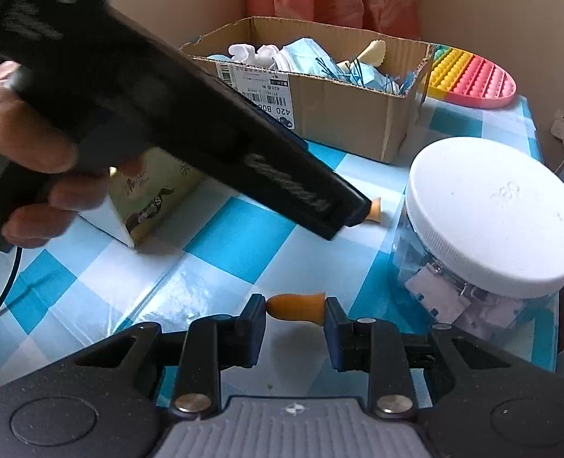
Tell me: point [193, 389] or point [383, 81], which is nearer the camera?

Point [193, 389]

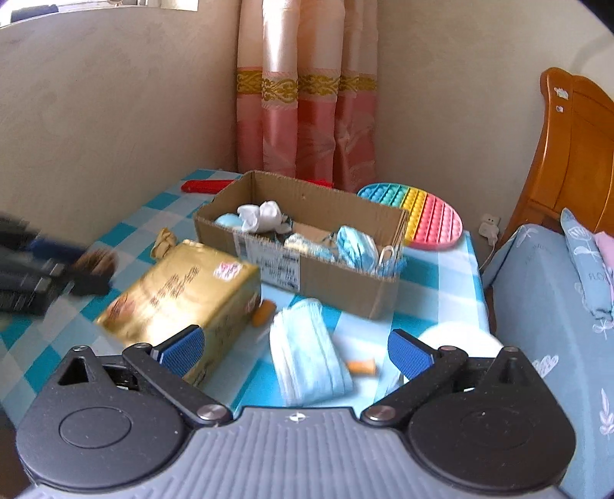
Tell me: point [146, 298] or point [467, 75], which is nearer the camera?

Point [146, 298]

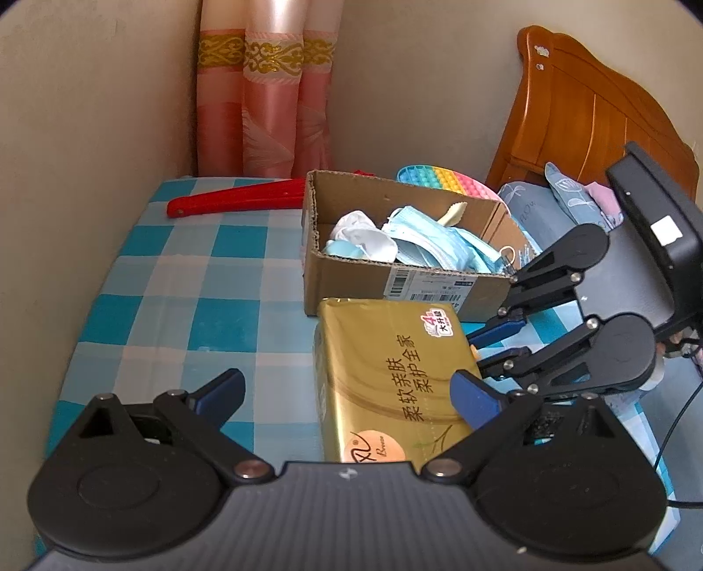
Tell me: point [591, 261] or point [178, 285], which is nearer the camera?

Point [591, 261]

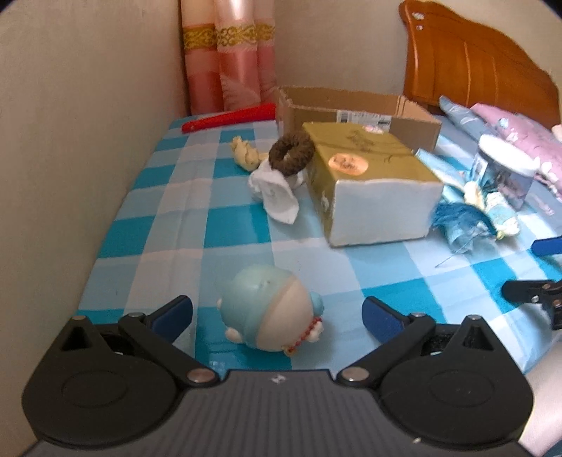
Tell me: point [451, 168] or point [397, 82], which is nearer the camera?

Point [451, 168]

